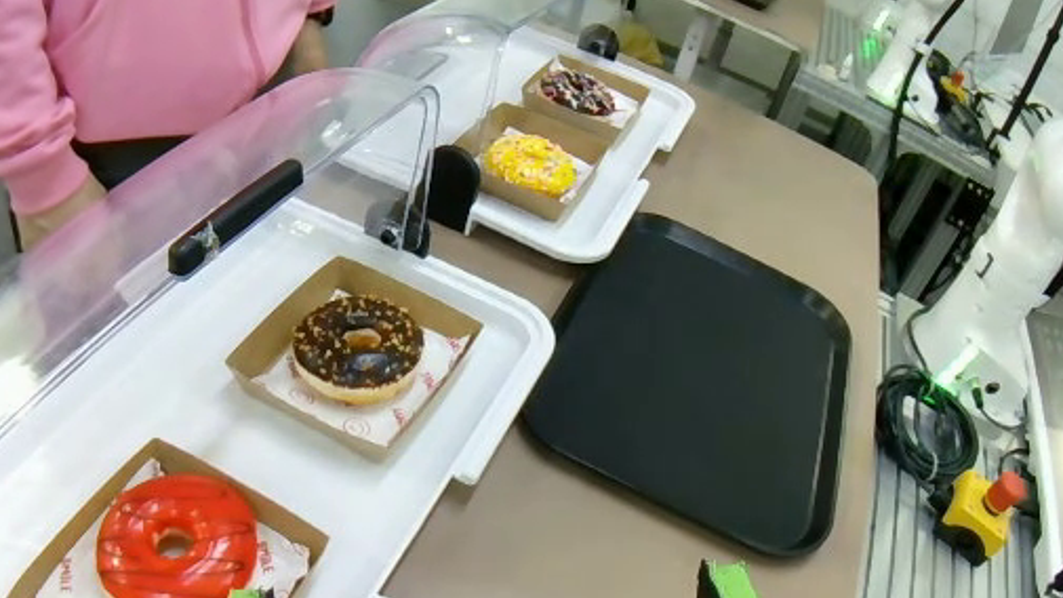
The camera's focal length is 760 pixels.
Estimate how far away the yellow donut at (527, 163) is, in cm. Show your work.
Real size ≈ 9.1 cm
Edges: (489, 148), (575, 176)
Apparent size = √((575 − 489)² + (176 − 148)²) = 90 px
Depth = focal length × real size / apparent size = 760 × 9.1 / 90 = 76.8 cm
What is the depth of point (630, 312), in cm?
66.3
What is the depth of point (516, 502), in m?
0.507
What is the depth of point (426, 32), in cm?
59.7
